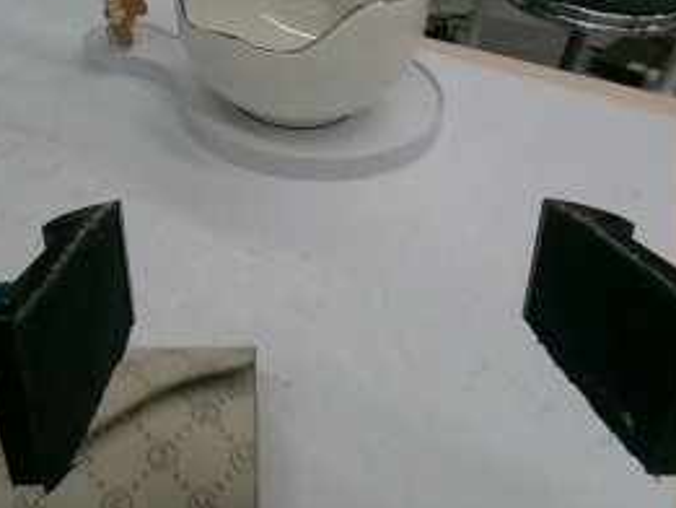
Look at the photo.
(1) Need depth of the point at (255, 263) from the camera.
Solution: 25.8 cm.
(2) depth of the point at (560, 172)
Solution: 34.1 cm.
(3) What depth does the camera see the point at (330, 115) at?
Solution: 30.5 cm.
